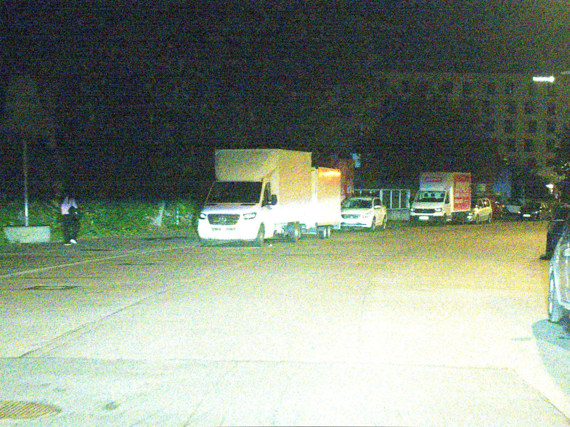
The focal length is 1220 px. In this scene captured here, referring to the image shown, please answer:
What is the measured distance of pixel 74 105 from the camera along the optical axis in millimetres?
45754

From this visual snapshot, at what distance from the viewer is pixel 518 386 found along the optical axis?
10.7m

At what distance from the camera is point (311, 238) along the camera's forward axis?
142 feet

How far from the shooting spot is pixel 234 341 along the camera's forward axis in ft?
44.5

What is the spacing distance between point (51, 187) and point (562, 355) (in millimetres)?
27825

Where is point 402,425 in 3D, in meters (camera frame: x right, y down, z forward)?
(0.83, 1.48, 8.57)

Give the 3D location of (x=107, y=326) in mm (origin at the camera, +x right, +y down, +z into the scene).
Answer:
(-2196, 1384, 15132)

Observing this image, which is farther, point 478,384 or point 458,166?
point 458,166

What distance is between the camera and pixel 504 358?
1267cm

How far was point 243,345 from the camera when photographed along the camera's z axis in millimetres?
13196

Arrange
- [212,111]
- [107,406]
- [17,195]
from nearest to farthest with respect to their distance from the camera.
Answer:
[107,406]
[17,195]
[212,111]

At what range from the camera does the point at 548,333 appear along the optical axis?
1529 centimetres

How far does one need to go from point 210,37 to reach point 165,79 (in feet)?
18.3

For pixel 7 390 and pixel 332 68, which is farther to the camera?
pixel 332 68

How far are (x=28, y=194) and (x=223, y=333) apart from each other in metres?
26.8

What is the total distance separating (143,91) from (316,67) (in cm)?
1047

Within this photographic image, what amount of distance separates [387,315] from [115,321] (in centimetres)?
378

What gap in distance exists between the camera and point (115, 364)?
11.6 meters

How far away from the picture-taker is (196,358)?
1210 cm

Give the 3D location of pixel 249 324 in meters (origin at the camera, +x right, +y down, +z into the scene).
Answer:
(-0.45, 1.40, 15.50)

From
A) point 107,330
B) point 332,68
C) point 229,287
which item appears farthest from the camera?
point 332,68

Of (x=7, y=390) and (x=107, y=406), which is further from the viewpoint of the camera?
(x=7, y=390)

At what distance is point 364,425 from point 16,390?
3.02 meters
